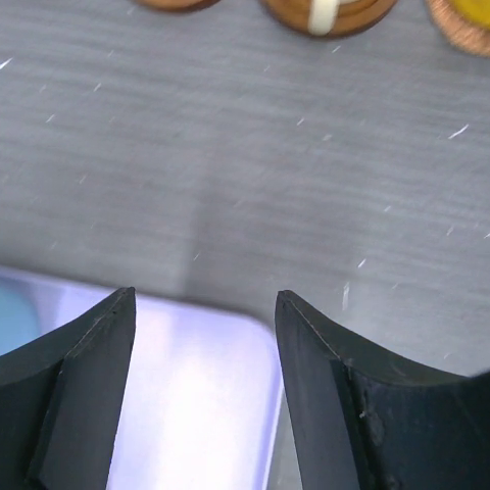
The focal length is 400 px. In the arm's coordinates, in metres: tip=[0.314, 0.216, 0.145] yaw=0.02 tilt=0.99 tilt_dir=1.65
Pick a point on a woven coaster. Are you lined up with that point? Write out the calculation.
Woven coaster: at (475, 40)
Spot straight below the gripper: (226, 296)
Gap right in the picture ≈ 0.170 m
Gap up in the picture ≈ 0.171 m
Picture right, in the arm's axes = (cos(yaw), sin(yaw)) = (cos(0.02), sin(0.02)) = (1.000, 0.020)
Picture up, in the arm's axes = (-sin(yaw), cos(yaw)) = (-0.020, 1.000)
Move = gap right · picture right + gap up · picture up = 0.170 · (1.000, 0.020) + 0.171 · (-0.020, 1.000) = (0.167, 0.174) m
New position = tip + move = (0.314, 0.216) + (0.167, 0.174) = (0.481, 0.390) m
Length of the move = √(0.167² + 0.174²) = 0.241 m
Lined up (within 0.02 m)? 0.241 ≥ 0.02, so no
